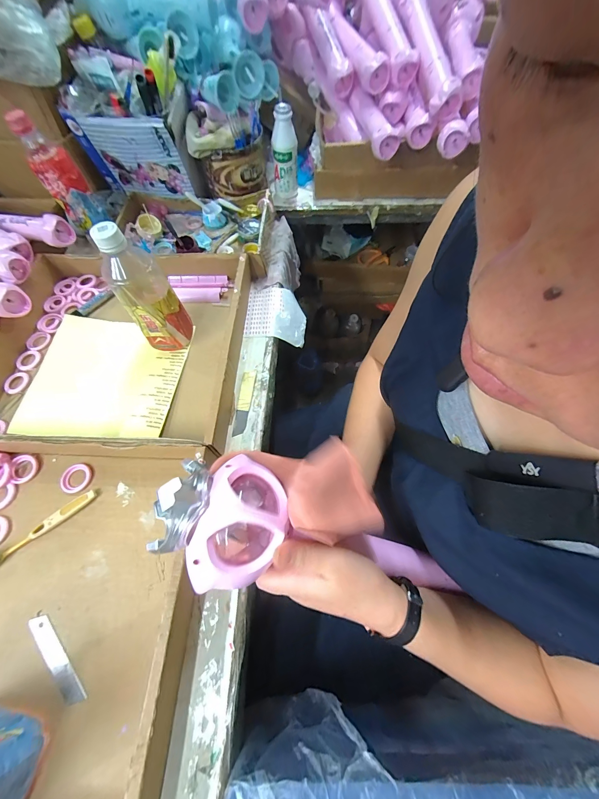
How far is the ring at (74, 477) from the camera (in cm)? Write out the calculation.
Opposite edges: (59, 479), (92, 479)
Physical span ≈ 4.3 cm
Apparent span = 92 − 59 = 33 px
Focal length ≈ 290 px
Distance = focal length × physical span / apparent span = 290 × 4.3 / 33 = 37.8 cm
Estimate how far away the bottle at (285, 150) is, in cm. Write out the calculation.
Opposite edges: (282, 101), (284, 200)
Physical span ≈ 19.9 cm
Apparent span = √((284 − 282)² + (200 − 101)²) = 99 px
Distance = focal length × physical span / apparent span = 290 × 19.9 / 99 = 58.3 cm
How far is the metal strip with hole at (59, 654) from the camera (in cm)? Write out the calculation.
Opposite edges: (35, 616), (77, 702)
Physical span ≈ 10.1 cm
Apparent span = √((77 − 35)² + (702 − 616)²) = 96 px
Distance = focal length × physical span / apparent span = 290 × 10.1 / 96 = 30.5 cm
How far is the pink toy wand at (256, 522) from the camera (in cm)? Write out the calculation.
Opposite edges: (157, 491), (459, 589)
Physical span ≈ 28.1 cm
Apparent span = √((459 − 157)² + (589 − 491)²) = 318 px
Distance = focal length × physical span / apparent span = 290 × 28.1 / 318 = 25.6 cm
